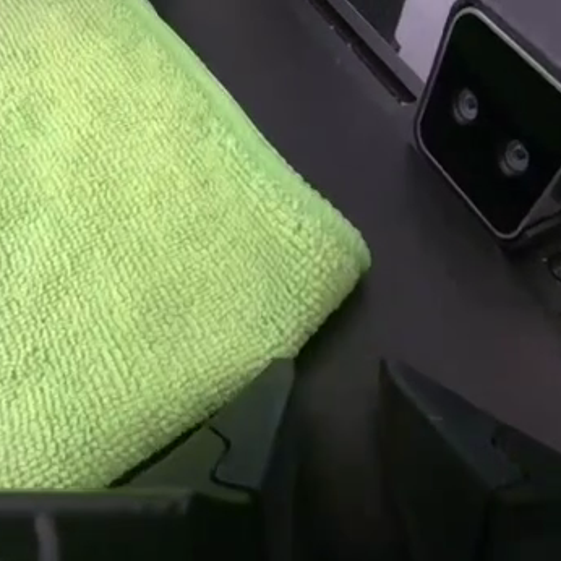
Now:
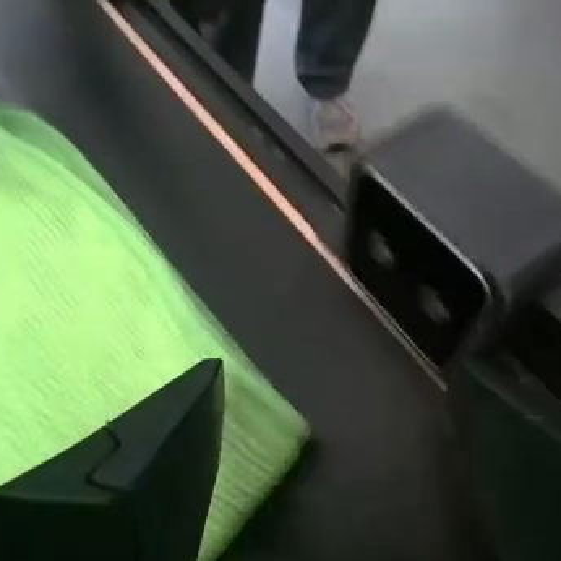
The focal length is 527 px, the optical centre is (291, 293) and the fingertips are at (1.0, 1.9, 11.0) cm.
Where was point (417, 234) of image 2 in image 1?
[513, 76]
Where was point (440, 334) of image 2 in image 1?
[512, 192]
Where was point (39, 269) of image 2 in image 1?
[102, 98]
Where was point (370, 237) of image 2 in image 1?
[455, 97]
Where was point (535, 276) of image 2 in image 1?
out of view
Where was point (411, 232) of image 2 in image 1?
[506, 76]
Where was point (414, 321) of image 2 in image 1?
[484, 185]
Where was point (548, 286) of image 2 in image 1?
out of view
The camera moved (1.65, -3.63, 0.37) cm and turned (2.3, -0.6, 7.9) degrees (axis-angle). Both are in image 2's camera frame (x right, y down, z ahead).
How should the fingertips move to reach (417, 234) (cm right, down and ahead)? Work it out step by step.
Same point in image 1: (513, 76)
Lens distortion: small
Without the rotation = (513, 76) rotated by (-2.3, 0.6, -7.9) degrees = (486, 71)
Shift in y = 71 − 234 = -163 px
Pixels from centre = 71 − 293 = -222 px
Depth = (focal length × move down − pixels from centre × move ahead) / shift = (527 × (-3.63) − (-222) × 0.37) / (-163) = (-1913.01 − (-82.14)) / (-163) = -1830.87 / (-163) = 11.2 cm
Right of the camera = (x − centre x) × depth / focal length = (417 − 291) × 11.2 / 527 = 2.7 cm
Down from the camera = (y − centre y) × depth / focal length = (234 − 293) × 11.2 / 527 = -1.3 cm
From the fingertips = (right, down, depth) − fingertips = (2.7, -1.3, 11.2) − (1.0, 1.9, 11.0) = (1.7, -3.2, 0.2) cm
Would the fingertips close on that exact spot? no
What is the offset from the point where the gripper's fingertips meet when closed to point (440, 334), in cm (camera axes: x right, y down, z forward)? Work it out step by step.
Same point in image 1: (512, 192)
Lens distortion: small
Without the rotation = (512, 192) rotated by (-2.3, 0.6, -7.9) degrees = (502, 184)
Shift in y = 184 − 334 = -150 px
Pixels from centre = 184 − 293 = -109 px
Depth = (focal length × move down − pixels from centre × move ahead) / shift = (527 × (-3.63) − (-109) × 0.37) / (-150) = (-1913.01 − (-40.33)) / (-150) = -1872.68 / (-150) = 12.5 cm
Right of the camera = (x − centre x) × depth / focal length = (440 − 291) × 12.5 / 527 = 3.5 cm
Down from the camera = (y − centre y) × depth / focal length = (334 − 293) × 12.5 / 527 = 1.0 cm
From the fingertips = (right, down, depth) − fingertips = (3.5, 1.0, 12.5) − (1.0, 1.9, 11.0) = (2.5, -0.9, 1.5) cm
Would the fingertips close on that exact spot? no
